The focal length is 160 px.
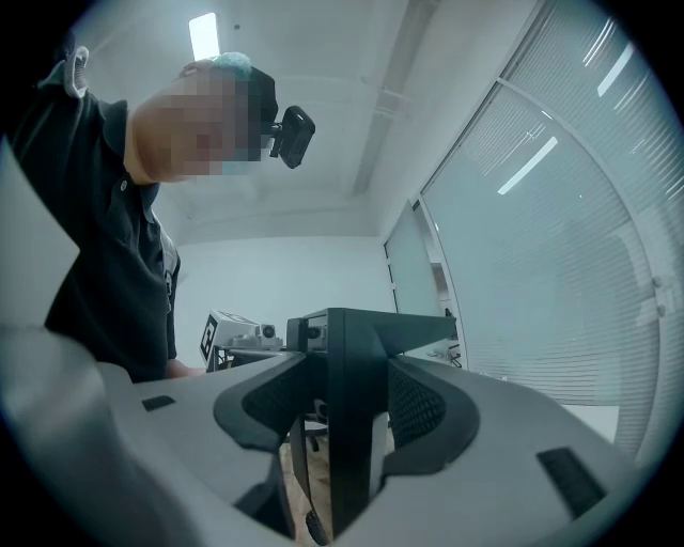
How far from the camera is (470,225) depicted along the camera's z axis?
0.84 meters

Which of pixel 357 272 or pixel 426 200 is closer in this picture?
pixel 426 200

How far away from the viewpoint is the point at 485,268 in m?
0.76

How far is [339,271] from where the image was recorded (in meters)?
2.02

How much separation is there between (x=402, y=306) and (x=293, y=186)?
2337 millimetres

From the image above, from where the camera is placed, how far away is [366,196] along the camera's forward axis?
8.114 feet

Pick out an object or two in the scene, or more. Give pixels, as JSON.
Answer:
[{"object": "telephone", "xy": [352, 364]}]

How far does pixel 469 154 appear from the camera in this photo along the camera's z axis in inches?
28.16

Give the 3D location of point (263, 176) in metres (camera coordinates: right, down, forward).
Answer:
(-1.172, -1.400, 2.035)

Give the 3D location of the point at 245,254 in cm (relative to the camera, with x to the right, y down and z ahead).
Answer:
(-135.6, -23.7, 203.2)

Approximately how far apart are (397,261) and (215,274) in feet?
7.93

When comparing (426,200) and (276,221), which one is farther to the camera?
(276,221)

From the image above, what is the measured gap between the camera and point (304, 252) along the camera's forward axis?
2.08 m

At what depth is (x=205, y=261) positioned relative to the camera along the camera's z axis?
6.449ft

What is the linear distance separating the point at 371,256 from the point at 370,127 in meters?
1.61

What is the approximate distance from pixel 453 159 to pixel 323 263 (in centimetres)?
170.5

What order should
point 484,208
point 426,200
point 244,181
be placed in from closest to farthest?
point 484,208 < point 426,200 < point 244,181

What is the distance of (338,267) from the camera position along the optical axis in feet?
6.70
